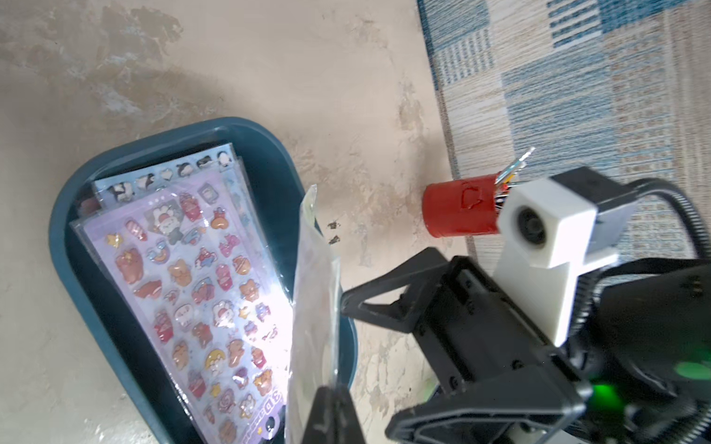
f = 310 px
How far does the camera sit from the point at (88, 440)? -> Somewhere near 195 mm.
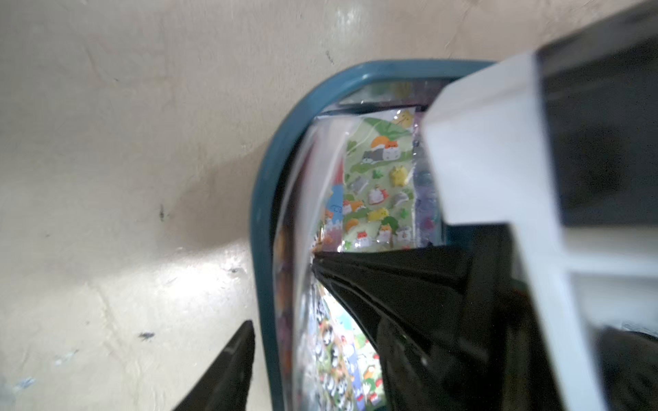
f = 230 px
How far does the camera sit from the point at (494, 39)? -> Somewhere near 173 mm.
